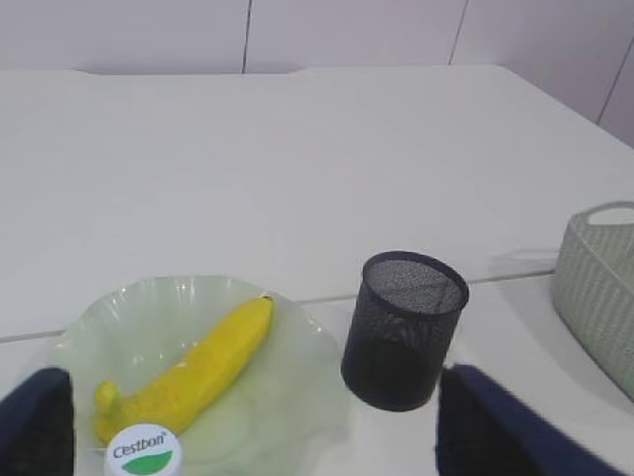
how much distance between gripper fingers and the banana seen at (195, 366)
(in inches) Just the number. 16.1
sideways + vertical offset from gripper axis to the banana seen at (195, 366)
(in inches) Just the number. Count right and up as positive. [-1.7, -8.2]
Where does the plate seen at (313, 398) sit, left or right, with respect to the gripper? right
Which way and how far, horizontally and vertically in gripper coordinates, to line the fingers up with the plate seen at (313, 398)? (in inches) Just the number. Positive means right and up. [1.9, -9.2]
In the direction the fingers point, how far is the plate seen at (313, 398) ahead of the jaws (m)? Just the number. 0.343
